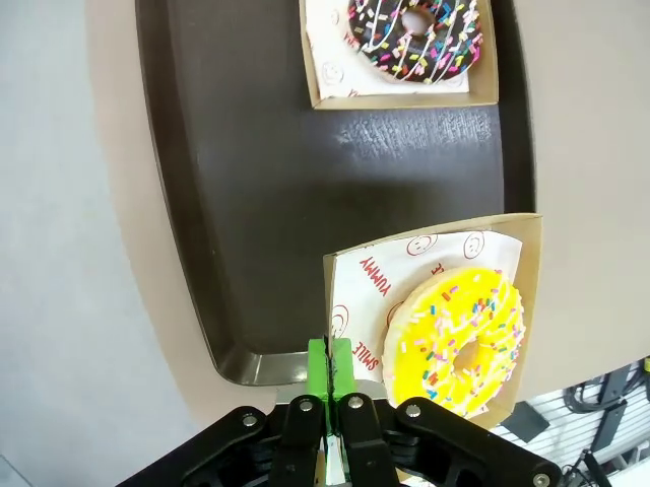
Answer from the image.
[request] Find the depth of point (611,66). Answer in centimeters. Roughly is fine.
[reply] Somewhere near 24 centimeters.
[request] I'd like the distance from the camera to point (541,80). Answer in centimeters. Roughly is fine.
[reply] Its depth is about 25 centimeters.
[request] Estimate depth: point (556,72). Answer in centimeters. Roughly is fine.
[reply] Estimated at 24 centimeters.
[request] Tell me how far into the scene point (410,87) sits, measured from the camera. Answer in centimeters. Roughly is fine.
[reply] About 25 centimeters from the camera.
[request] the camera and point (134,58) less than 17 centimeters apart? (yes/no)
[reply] no
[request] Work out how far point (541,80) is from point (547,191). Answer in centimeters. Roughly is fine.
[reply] Around 10 centimeters.
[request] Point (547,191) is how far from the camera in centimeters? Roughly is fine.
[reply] 28 centimeters or so.
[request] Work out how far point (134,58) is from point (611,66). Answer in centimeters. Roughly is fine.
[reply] approx 43 centimeters
